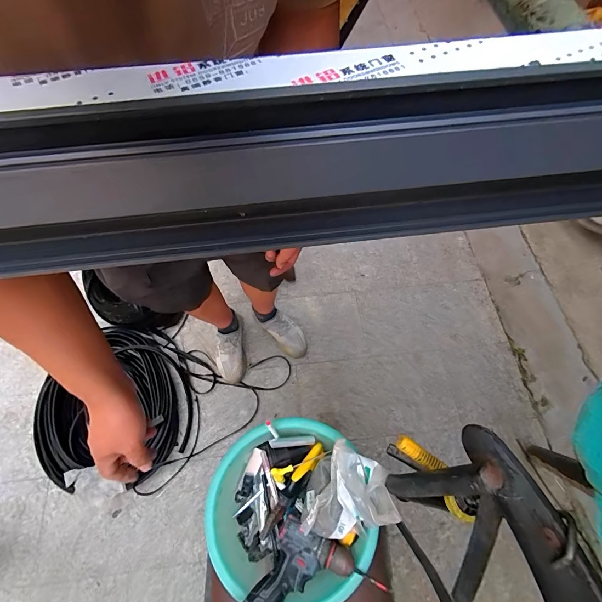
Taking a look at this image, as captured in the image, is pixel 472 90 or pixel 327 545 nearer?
pixel 472 90

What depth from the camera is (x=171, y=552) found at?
101.5 cm

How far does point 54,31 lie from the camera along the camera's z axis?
0.546ft

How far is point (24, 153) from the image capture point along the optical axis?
138 mm

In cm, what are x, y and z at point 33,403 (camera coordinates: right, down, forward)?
(-101.3, 38.8, 119.3)

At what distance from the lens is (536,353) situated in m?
1.26

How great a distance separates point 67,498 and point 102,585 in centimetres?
29.3

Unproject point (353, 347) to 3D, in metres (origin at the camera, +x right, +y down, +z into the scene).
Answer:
(0.218, 0.190, 1.294)

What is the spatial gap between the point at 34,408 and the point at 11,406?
0.09 m

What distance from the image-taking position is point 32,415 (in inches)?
46.27

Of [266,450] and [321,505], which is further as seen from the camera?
[266,450]

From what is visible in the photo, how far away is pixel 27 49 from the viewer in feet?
0.55

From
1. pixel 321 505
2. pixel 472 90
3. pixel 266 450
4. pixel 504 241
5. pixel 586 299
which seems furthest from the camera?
pixel 504 241

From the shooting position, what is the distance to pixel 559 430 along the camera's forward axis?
45.16 inches

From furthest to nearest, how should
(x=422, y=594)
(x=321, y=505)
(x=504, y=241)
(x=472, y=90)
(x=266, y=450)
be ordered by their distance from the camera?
(x=504, y=241) > (x=422, y=594) > (x=266, y=450) > (x=321, y=505) > (x=472, y=90)

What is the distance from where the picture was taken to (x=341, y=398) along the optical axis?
1203 mm

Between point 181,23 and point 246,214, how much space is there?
12.4cm

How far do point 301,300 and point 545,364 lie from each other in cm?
100.5

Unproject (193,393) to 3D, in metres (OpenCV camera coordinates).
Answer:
(-0.412, 0.357, 1.209)

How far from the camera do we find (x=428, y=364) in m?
1.26

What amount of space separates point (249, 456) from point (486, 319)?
115.2 cm

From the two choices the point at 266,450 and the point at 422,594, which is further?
the point at 422,594

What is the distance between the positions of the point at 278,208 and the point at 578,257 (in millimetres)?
1620
